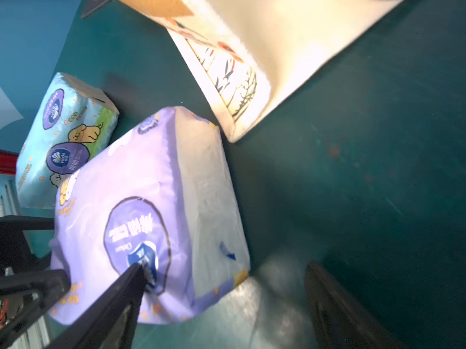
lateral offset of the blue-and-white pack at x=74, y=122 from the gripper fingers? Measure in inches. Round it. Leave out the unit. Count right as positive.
-6
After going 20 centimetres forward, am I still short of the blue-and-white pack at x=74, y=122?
no
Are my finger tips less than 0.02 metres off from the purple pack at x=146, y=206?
no
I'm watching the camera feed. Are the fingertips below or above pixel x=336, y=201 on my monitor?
below
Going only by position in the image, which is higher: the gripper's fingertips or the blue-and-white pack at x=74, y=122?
the blue-and-white pack at x=74, y=122
